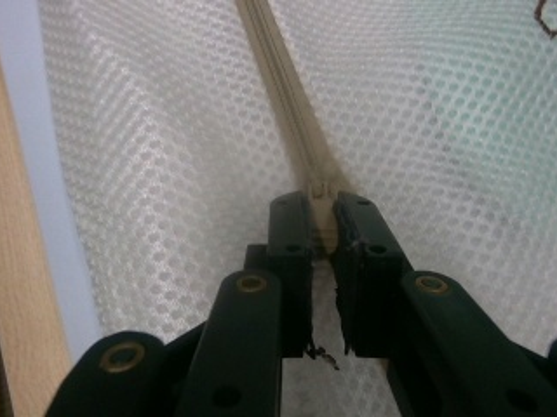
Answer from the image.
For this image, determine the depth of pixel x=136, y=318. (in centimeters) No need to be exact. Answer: Looks like 12 centimetres.
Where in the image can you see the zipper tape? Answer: x=279, y=79
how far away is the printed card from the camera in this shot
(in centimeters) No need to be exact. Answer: I don't see the printed card anywhere in the frame.
